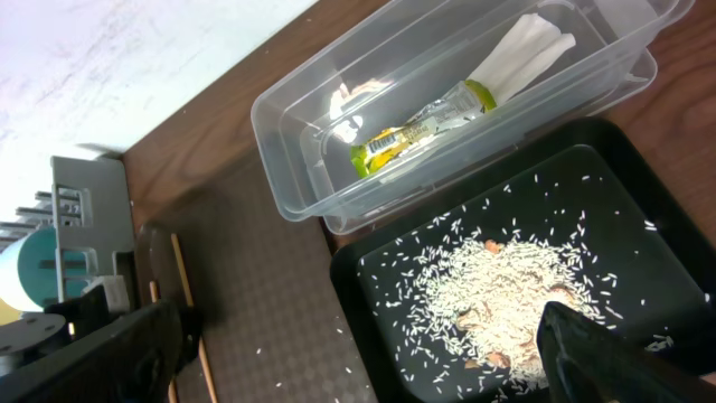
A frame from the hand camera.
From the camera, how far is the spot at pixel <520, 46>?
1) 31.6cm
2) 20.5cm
1

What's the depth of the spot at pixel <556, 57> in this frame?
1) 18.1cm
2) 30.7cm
2

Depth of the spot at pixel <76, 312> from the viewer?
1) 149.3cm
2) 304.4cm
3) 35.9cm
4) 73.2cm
3

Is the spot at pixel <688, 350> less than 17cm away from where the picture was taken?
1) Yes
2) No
2

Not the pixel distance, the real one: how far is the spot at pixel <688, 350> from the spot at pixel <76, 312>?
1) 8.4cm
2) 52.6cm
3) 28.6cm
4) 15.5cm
2

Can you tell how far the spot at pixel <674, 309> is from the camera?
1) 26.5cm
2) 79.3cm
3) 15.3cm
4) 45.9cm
1

